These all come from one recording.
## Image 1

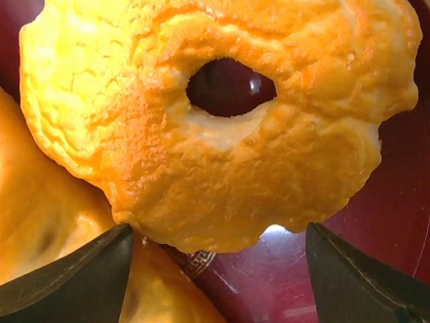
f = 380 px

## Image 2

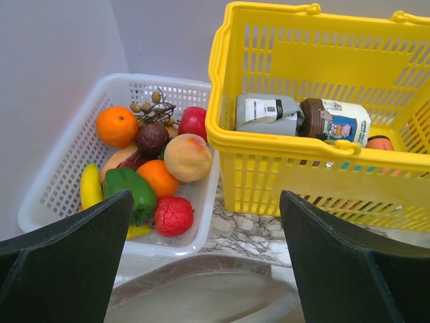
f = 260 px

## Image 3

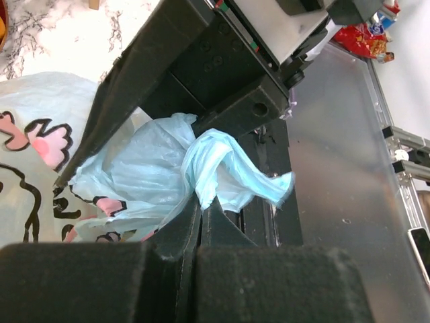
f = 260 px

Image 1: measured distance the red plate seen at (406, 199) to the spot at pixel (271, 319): 0.094 m.
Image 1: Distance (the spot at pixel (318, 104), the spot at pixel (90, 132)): 0.079 m.
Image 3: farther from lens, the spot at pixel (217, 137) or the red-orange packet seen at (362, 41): The red-orange packet seen at (362, 41).
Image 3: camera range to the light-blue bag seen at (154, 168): 0.156 m.
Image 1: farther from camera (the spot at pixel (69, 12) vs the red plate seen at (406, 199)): The red plate seen at (406, 199).
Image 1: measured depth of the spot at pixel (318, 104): 0.130 m.
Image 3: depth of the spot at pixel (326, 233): 0.514 m.
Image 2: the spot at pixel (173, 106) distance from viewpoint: 0.457 m.
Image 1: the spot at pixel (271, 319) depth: 0.203 m.
